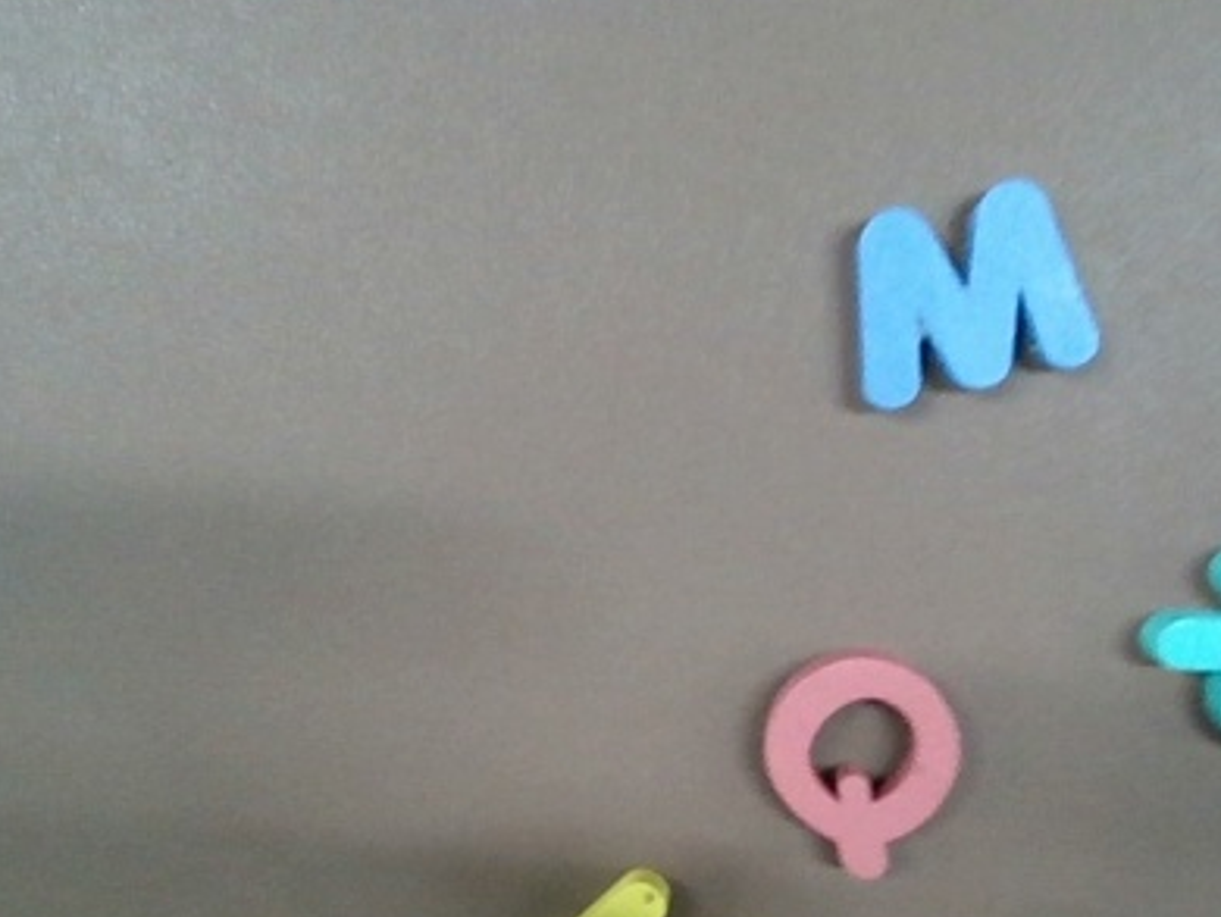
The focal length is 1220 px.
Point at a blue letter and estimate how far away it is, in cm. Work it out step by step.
Pixel: (972, 298)
Opposite edges: (856, 317), (1075, 266)
Size in pixels = √((1075 − 856)² + (317 − 266)²) = 225 px
True size ≈ 3.6 cm
Depth = focal length × true size ÷ size in pixels = 1220 × 3.6 ÷ 225 = 19.5 cm
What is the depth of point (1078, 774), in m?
0.211
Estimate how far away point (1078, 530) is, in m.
0.206
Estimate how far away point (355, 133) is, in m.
0.200
